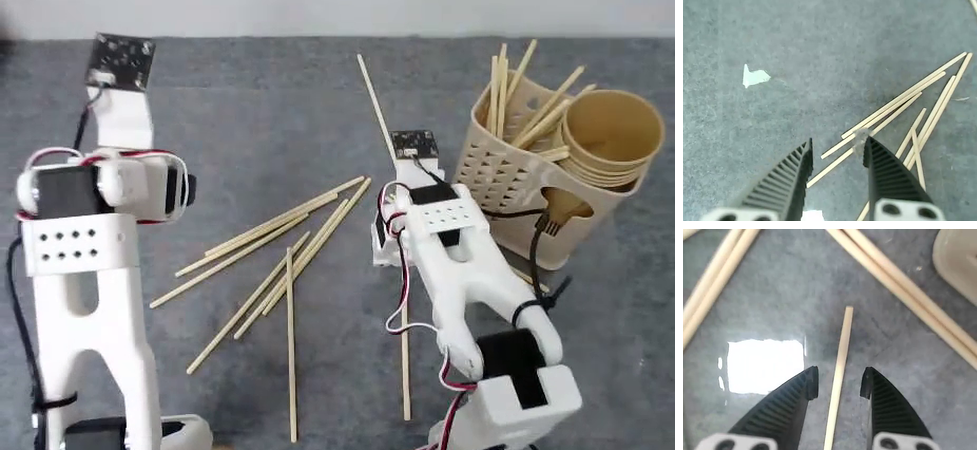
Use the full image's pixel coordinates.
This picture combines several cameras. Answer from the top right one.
**Question:** Check: the white scrap at (755,75) nearer than 20 cm to camera? (yes/no)
**Answer:** No

**Question:** How far away from the viewer does the spot at pixel (893,179) sit? Reply in plain English.
**Answer:** 9.1 cm.

**Question:** need distance the spot at pixel (917,160) to the white scrap at (755,75)
Reply in plain English.
**Answer:** That's roughly 21.8 cm.

**Question:** If I'm looking through this camera, how far away is the spot at pixel (799,174)? Reply in plain English.
**Answer:** About 9.7 cm from the camera.

